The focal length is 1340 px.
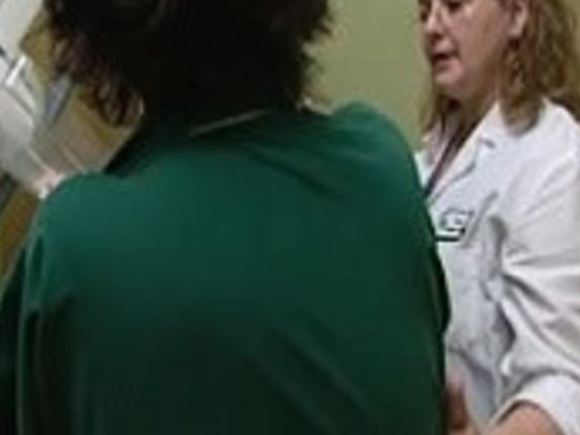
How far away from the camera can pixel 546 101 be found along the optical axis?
5.53 ft

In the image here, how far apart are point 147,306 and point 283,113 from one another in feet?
0.63

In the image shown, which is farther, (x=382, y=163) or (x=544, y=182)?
(x=544, y=182)

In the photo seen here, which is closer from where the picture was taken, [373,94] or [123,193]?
[123,193]

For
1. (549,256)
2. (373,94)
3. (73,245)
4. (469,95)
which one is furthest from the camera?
(373,94)

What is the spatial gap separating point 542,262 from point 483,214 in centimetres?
13

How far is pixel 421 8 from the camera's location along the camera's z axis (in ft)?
6.23

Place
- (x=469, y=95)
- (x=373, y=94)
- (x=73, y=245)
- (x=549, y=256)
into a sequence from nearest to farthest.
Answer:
(x=73, y=245) < (x=549, y=256) < (x=469, y=95) < (x=373, y=94)

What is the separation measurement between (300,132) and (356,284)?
121 mm

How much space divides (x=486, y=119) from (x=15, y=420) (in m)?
0.86

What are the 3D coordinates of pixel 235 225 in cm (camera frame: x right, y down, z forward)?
(-4, 1, 95)

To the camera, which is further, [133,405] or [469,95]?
[469,95]

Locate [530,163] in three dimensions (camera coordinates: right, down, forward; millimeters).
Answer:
(278, -62, 1562)

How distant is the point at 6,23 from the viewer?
1437mm

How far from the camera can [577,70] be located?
1.79 m

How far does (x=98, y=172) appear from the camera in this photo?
1.00 metres

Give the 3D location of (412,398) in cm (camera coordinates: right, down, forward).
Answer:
(9, 14, 103)

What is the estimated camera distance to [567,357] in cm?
142

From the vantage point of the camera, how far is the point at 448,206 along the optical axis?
5.43 feet

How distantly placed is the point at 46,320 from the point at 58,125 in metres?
0.55

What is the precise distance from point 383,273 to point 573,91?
82 centimetres

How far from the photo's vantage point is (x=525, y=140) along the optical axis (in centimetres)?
161

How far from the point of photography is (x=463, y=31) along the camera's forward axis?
1.72 metres
